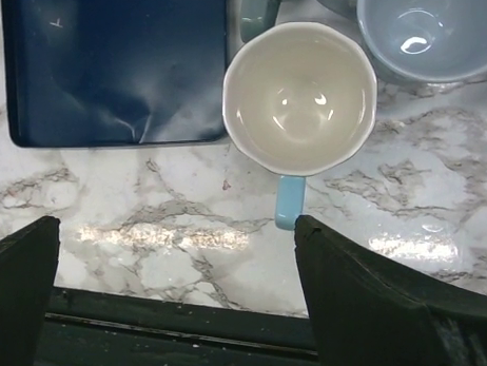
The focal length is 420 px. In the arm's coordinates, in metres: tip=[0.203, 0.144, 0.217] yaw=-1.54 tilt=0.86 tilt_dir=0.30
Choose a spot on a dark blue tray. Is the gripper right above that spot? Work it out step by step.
Dark blue tray: at (116, 5)
Going straight down, the gripper lands at: (258, 183)
Gap right in the picture ≈ -0.124 m
Gap up in the picture ≈ 0.156 m
Picture right, in the arm's axes = (cos(yaw), sin(yaw)) = (cos(-1.54), sin(-1.54)) = (0.031, -1.000)
Picture up, in the arm's axes = (-sin(yaw), cos(yaw)) = (1.000, 0.031)
Move = gap right × picture right + gap up × picture up = -0.124 × (0.031, -1.000) + 0.156 × (1.000, 0.031) = (0.152, 0.129) m
New position = tip + move = (0.203, 0.144) + (0.152, 0.129) = (0.355, 0.273) m
Distance to move = √(0.152² + 0.129²) = 0.199 m
Lined up (within 0.02 m)? 0.199 ≥ 0.02, so no
